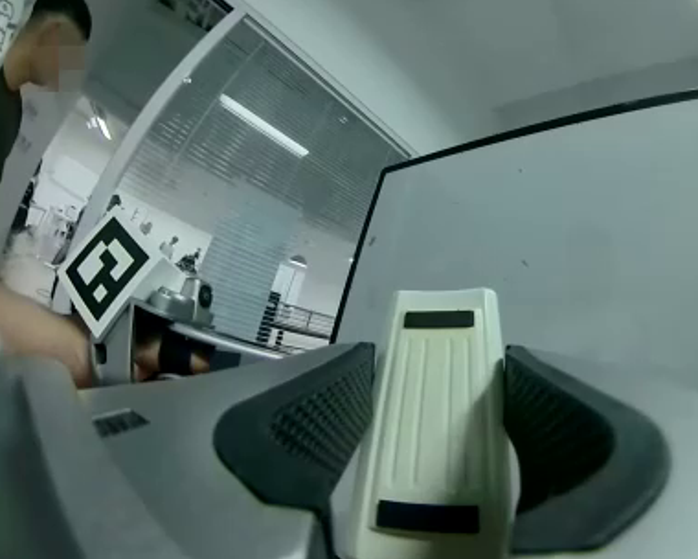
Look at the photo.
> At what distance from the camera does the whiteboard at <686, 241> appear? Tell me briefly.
About 0.5 feet.
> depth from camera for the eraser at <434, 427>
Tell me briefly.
0.3 feet.
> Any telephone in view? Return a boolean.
false
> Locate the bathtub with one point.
The camera can't see the bathtub from here.
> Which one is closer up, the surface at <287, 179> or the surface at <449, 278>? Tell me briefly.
The surface at <449, 278> sits closer.
